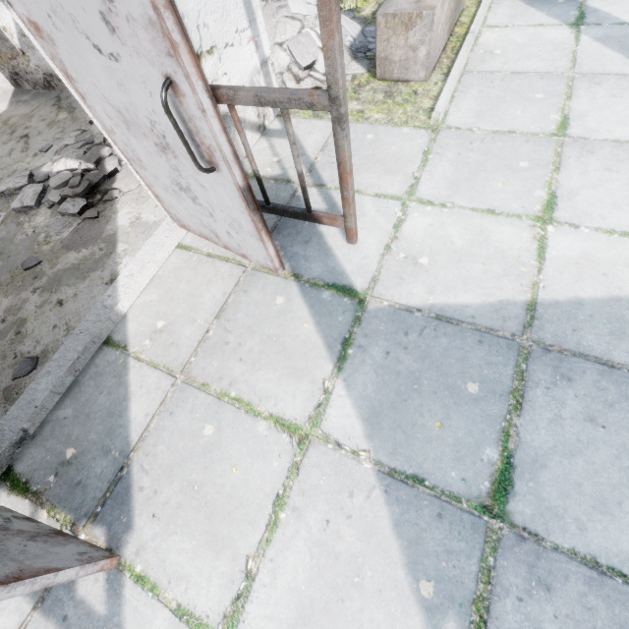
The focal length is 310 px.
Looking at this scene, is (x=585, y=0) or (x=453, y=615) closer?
(x=453, y=615)

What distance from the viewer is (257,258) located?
7.69ft

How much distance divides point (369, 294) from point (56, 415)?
7.75ft

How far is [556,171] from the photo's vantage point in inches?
98.1

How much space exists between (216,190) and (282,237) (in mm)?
881

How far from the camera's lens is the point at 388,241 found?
8.03 feet

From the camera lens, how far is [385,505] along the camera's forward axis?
1.62 meters

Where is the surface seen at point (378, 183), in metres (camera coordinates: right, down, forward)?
(0.57, -1.16, 2.78)

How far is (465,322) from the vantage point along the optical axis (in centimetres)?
202

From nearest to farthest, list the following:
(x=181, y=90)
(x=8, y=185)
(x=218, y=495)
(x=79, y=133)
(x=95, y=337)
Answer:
1. (x=181, y=90)
2. (x=218, y=495)
3. (x=95, y=337)
4. (x=8, y=185)
5. (x=79, y=133)

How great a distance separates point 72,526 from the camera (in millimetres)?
1835

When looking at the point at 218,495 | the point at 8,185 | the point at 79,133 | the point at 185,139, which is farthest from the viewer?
the point at 79,133

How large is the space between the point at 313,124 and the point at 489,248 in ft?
7.63

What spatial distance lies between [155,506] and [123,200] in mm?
2793

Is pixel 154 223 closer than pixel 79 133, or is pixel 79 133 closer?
pixel 154 223

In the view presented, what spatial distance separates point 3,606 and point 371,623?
6.44 ft

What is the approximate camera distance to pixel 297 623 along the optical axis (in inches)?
57.4

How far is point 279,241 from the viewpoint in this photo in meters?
2.65

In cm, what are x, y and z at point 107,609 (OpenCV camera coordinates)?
(-106, 151, 161)

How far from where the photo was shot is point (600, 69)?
9.87ft

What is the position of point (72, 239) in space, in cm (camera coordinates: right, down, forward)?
(-229, -71, 297)

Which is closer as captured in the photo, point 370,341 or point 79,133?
point 370,341

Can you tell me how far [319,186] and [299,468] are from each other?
234 cm
